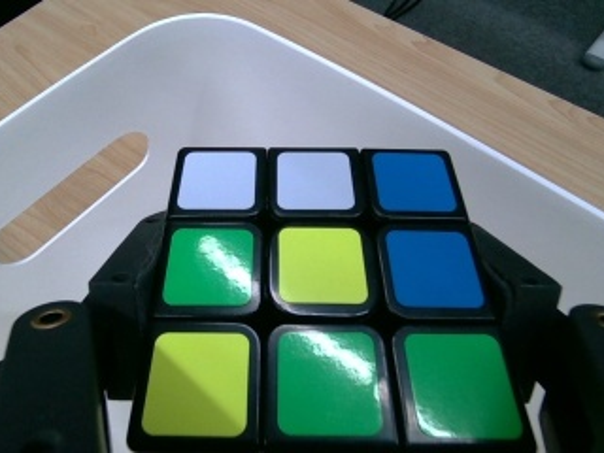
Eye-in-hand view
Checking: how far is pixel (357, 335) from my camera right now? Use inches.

Approx. 2.6in.

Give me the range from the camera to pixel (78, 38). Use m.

Approx. 0.368m.

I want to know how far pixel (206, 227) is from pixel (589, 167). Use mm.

Approx. 328mm.

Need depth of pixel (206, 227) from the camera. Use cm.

Approx. 7.7cm.

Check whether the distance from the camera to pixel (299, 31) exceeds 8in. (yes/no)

Yes.

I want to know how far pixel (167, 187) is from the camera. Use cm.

Approx. 22.2cm.

